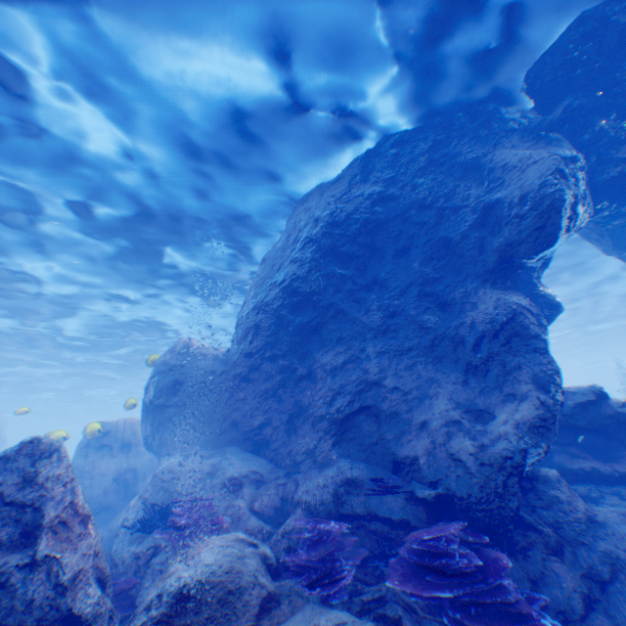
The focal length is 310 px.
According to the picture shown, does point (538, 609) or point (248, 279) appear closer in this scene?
point (538, 609)

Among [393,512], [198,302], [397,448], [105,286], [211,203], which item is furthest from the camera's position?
[198,302]

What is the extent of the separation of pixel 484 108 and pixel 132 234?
12436 millimetres

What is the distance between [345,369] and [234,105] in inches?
289

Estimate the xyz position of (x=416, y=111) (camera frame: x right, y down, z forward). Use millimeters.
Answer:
(2826, -5531, 8570)

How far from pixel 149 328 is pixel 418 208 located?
1850cm

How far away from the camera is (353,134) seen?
9039 millimetres

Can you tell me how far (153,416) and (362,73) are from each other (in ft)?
37.4

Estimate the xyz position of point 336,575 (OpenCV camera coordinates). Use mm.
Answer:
(381, 4176, 4977)

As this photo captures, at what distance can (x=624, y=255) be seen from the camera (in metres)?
10.7

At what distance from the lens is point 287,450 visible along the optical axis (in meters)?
8.30

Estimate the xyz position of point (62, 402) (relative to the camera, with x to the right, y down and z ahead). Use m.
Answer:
(-31.79, 11.34, 39.66)

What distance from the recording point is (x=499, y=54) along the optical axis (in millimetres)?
7465

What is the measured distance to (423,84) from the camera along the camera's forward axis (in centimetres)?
794

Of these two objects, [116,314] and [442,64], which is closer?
[442,64]

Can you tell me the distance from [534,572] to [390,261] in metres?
7.04

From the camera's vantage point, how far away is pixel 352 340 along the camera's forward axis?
8492 mm

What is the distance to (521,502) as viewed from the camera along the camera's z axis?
20.0ft

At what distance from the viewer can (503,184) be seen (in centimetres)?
768

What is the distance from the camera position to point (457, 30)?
22.8ft

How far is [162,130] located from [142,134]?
583 millimetres

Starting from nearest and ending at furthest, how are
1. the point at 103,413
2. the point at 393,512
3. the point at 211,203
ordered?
the point at 393,512, the point at 211,203, the point at 103,413
